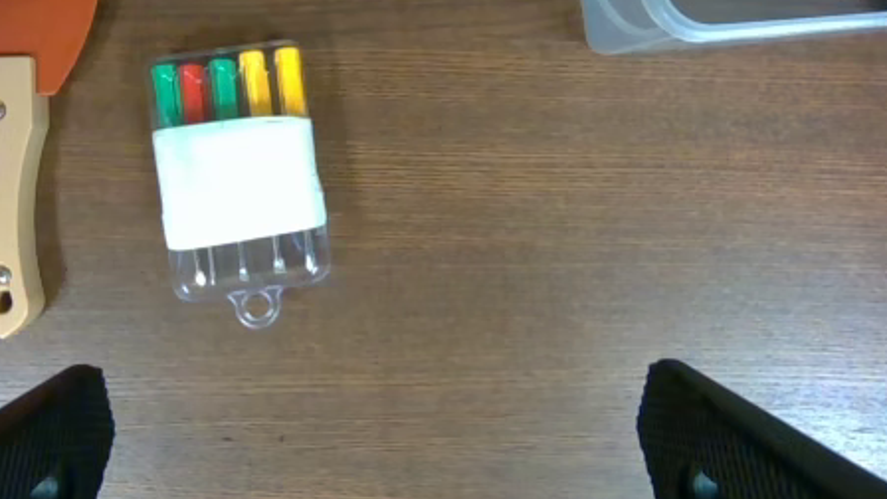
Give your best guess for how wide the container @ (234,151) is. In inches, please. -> approximately 2.7 inches
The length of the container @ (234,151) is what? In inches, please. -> approximately 5.2 inches
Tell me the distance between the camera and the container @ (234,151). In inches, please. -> approximately 11.0 inches
